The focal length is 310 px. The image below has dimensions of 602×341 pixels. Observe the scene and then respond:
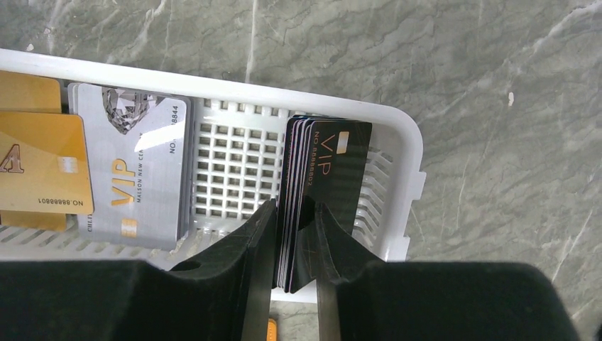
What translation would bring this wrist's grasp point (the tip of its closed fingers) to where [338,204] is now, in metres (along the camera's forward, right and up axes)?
(0.016, 0.023, 0.000)

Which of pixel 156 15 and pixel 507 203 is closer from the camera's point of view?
pixel 156 15

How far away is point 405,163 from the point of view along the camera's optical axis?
0.15m

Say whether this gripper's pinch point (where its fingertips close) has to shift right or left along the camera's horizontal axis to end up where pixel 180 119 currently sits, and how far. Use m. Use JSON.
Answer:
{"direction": "left", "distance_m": 0.059}

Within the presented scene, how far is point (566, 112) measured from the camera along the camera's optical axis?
18.6cm

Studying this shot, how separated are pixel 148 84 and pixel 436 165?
16.4 cm

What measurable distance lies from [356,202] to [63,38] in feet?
0.61

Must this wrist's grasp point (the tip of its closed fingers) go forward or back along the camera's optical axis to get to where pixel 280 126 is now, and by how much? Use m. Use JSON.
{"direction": "forward", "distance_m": 0.030}

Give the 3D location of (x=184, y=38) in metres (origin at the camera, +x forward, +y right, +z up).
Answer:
(0.167, -0.066, 0.071)

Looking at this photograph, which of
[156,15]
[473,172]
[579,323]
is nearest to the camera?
[156,15]

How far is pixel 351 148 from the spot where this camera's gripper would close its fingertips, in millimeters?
43

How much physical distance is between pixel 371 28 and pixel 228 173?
11.7 cm

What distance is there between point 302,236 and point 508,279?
0.360 feet

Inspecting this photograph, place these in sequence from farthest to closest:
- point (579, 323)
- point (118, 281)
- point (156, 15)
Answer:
point (579, 323)
point (156, 15)
point (118, 281)

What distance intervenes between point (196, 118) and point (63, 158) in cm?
7.1

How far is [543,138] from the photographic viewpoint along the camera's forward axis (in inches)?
7.47

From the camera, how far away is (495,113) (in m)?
0.18

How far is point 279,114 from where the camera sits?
0.18 m

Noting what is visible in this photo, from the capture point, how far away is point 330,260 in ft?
0.26

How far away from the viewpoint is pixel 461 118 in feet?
0.60

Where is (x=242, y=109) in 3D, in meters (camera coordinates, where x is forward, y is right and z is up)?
(0.178, -0.037, 0.035)

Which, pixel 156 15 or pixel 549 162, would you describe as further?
pixel 549 162

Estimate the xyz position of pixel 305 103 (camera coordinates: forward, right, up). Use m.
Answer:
(0.138, 0.000, 0.029)

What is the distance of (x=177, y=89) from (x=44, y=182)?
97 mm

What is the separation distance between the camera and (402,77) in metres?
0.18

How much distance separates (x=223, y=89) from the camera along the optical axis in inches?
5.30

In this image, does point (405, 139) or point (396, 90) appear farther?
point (396, 90)
